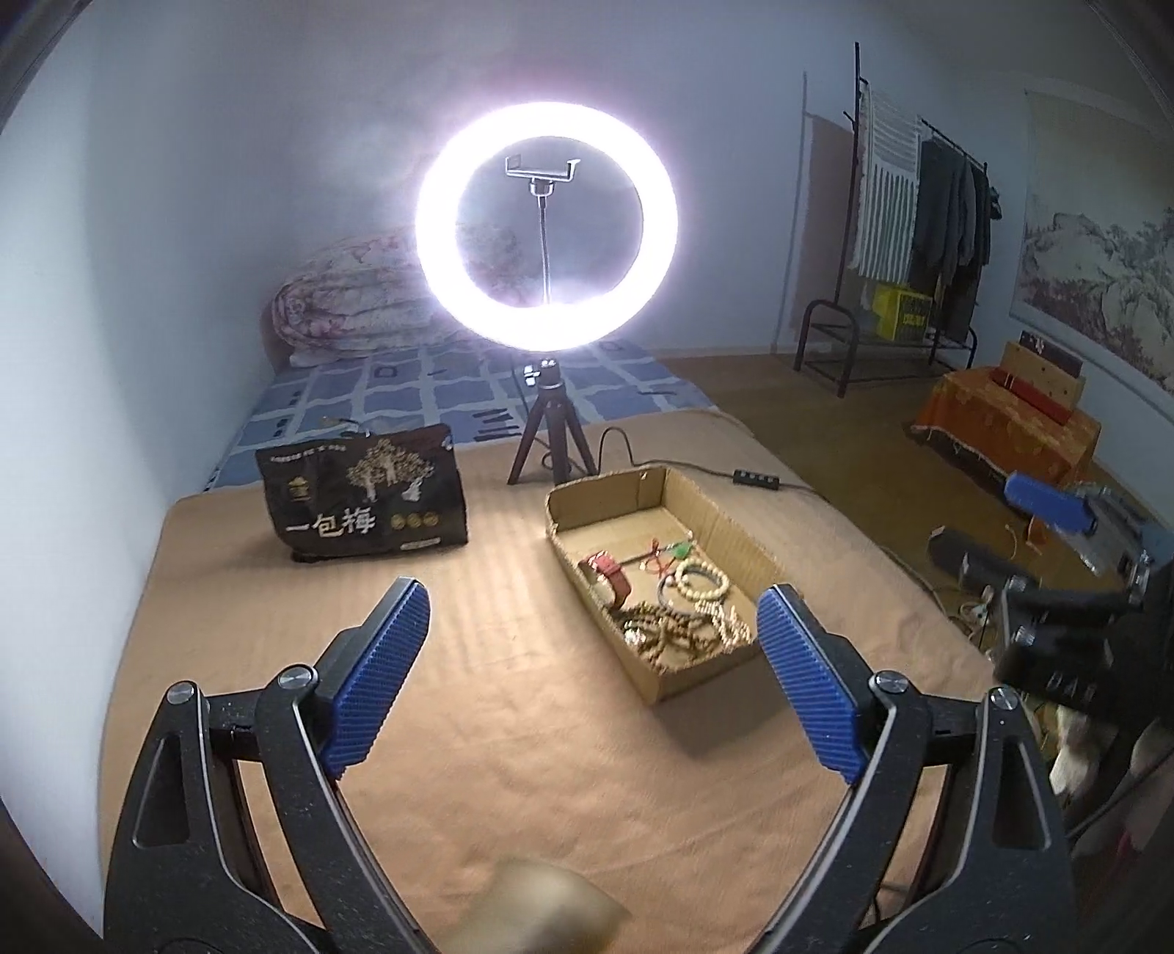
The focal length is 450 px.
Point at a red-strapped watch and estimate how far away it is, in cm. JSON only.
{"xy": [605, 574], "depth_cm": 40.1}
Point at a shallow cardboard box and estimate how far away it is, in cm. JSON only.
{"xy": [617, 514], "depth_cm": 55.4}
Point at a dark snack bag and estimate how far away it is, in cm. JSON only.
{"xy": [365, 494], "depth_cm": 45.3}
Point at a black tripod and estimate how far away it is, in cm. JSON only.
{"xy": [552, 405], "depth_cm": 50.9}
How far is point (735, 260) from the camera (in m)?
1.857
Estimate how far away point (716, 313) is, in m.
1.982
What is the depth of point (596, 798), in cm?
27.4
